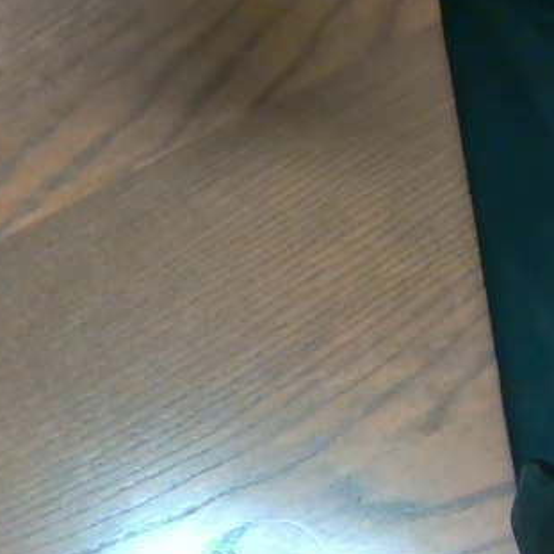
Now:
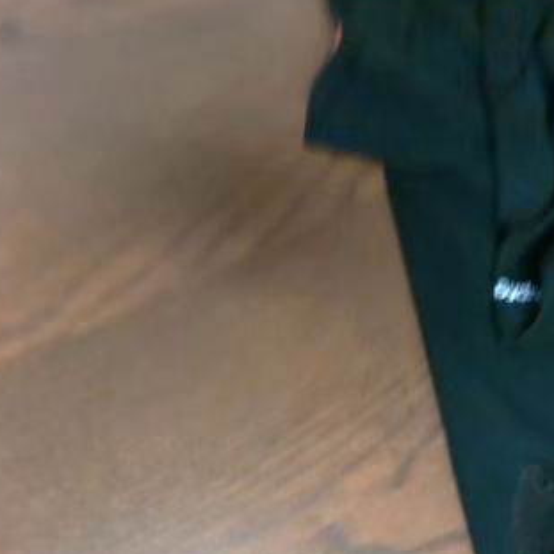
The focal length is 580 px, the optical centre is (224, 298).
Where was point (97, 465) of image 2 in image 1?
[52, 405]
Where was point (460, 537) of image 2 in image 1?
[504, 490]
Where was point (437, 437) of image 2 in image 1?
[487, 368]
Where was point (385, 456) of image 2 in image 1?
[419, 393]
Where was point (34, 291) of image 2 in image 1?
out of view
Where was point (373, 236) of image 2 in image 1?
[419, 89]
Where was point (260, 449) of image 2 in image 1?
[260, 385]
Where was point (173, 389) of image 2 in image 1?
[145, 307]
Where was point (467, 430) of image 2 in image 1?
[528, 360]
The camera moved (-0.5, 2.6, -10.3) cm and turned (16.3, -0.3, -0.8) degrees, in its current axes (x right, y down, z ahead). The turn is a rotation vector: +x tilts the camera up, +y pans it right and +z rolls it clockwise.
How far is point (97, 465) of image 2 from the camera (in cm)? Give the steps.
Same point in image 1: (52, 405)
Lens distortion: small
With the camera's turn undone = (52, 405) rotated by (-16.3, 0.3, 0.8) degrees = (35, 587)
Shift in y = 587 − 465 = 122 px
Pixels from centre = 587 − 298 = 289 px
Depth = (focal length × move down − pixels from centre × move ahead) ÷ shift = (580 × 2.6 − 289 × (-10.3)) ÷ 122 = (1508 − (-2976.7)) ÷ 122 = 4484.7 ÷ 122 = 36.8 cm
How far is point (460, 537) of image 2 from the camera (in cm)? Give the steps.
Same point in image 1: (504, 490)
Lens distortion: small
With the camera's turn undone = (504, 490) rotated by (-16.3, 0.3, 0.8) degrees = (547, 704)
Shift in y = 704 − 537 = 167 px
Pixels from centre = 704 − 298 = 406 px
Depth = (focal length × move down − pixels from centre × move ahead) ÷ shift = (580 × 2.6 − 406 × (-10.3)) ÷ 167 = (1508 − (-4181.8)) ÷ 167 = 5689.8 ÷ 167 = 34.1 cm
